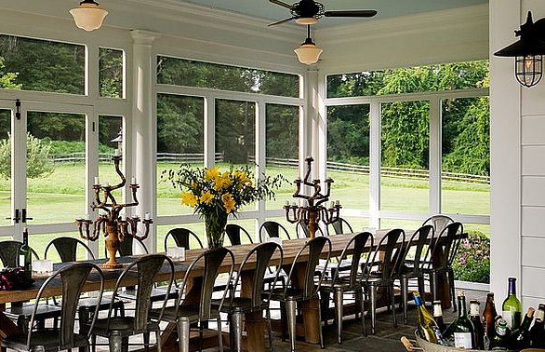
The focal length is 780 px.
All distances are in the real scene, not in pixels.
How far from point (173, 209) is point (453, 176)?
3370 mm

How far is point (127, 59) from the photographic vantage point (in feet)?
26.6

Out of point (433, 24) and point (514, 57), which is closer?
point (514, 57)

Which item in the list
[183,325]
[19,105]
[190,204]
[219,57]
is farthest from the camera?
[219,57]

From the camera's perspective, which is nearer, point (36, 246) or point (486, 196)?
point (36, 246)

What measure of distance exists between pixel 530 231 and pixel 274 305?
4903 millimetres

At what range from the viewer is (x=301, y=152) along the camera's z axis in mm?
10432

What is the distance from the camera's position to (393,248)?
6832 mm

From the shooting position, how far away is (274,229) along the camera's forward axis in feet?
26.1

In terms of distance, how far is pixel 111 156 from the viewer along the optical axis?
26.2 feet

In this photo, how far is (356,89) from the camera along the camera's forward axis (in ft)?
33.5

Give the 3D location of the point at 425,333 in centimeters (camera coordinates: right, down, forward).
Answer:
(54, 56, 282)

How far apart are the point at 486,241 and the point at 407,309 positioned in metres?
1.78

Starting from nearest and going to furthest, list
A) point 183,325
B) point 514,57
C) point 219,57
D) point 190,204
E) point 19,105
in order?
point 514,57
point 183,325
point 190,204
point 19,105
point 219,57

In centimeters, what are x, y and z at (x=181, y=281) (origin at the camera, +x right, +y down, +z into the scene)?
(-65, 75, 550)

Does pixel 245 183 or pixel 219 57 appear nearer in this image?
pixel 245 183

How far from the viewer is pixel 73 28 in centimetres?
752

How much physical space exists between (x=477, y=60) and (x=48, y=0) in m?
4.83

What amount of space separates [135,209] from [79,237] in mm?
742

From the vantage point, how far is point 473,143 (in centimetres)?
936

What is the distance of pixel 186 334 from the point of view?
5.02 metres

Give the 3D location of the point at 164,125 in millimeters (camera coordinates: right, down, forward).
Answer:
(-1199, -561, 8565)

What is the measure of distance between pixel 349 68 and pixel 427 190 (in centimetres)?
187
